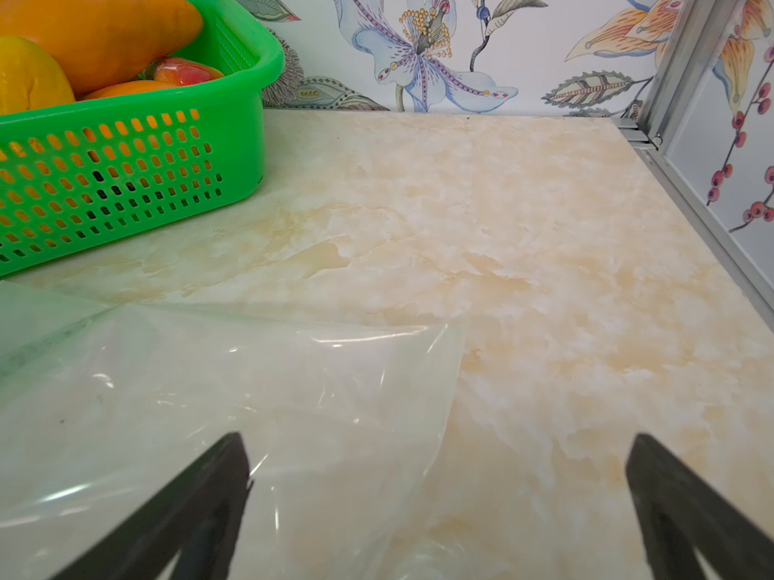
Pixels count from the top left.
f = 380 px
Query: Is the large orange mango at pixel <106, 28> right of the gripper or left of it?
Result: Left.
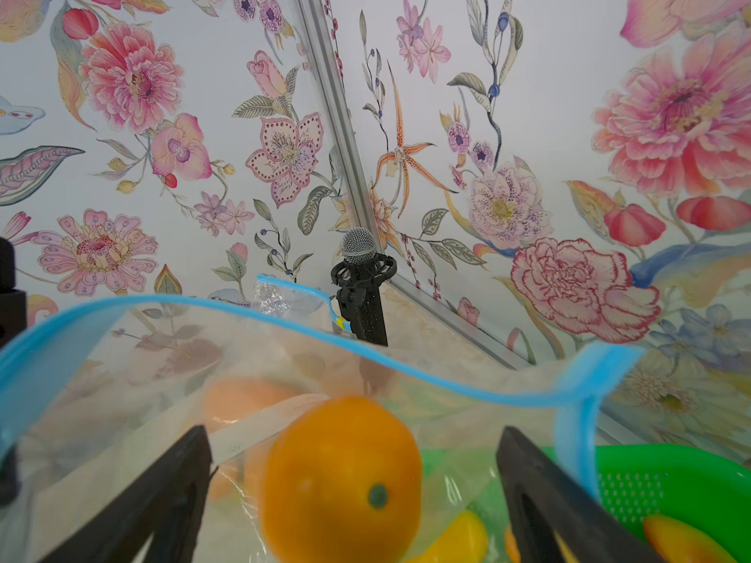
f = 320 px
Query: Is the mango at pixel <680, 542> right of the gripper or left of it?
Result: Right.
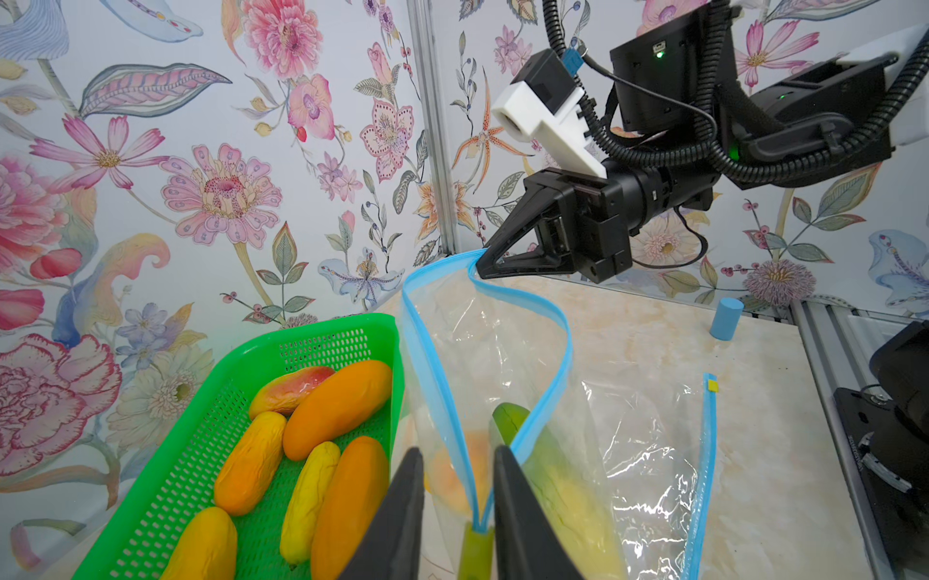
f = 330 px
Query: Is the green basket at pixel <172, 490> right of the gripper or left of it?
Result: Left.
